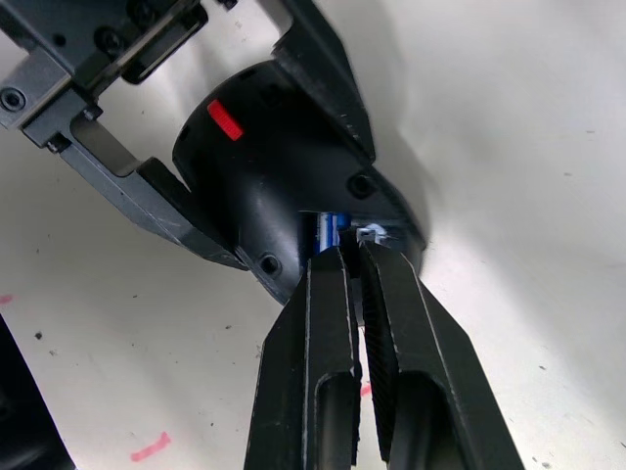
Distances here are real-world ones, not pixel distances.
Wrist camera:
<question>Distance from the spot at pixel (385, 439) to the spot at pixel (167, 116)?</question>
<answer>0.155 m</answer>
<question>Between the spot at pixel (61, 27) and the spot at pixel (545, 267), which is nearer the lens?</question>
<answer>The spot at pixel (61, 27)</answer>
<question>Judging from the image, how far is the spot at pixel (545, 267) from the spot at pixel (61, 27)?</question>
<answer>0.174 m</answer>
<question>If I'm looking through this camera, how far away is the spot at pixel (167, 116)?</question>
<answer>0.169 m</answer>
